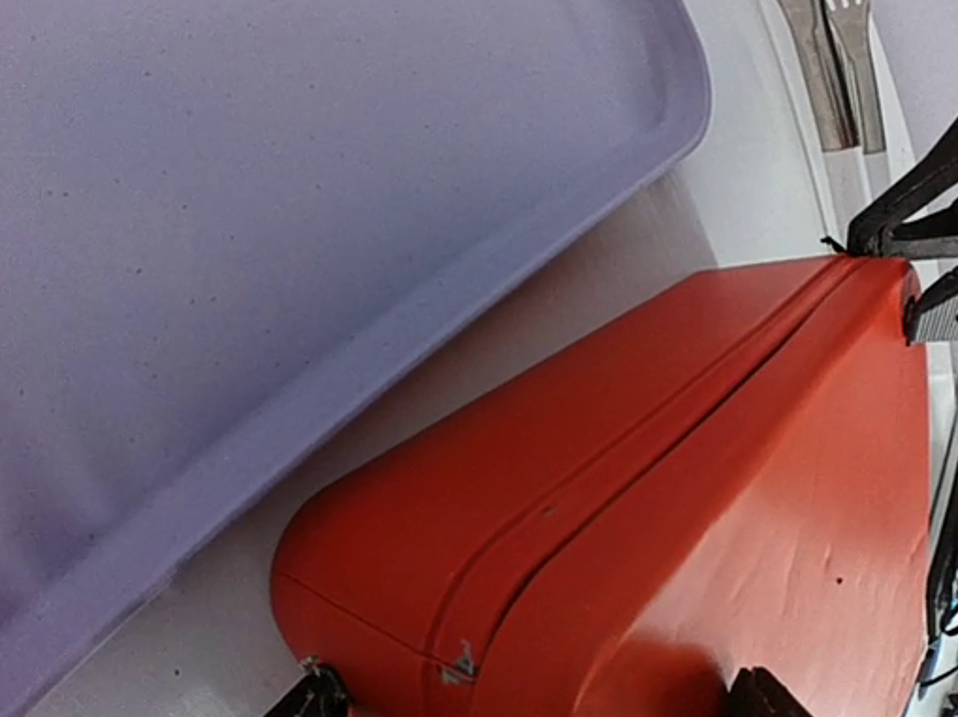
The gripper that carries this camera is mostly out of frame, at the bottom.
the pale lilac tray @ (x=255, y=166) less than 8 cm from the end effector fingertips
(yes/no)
No.
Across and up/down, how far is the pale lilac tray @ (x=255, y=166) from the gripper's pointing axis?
Left 5.1 cm / up 7.8 cm.
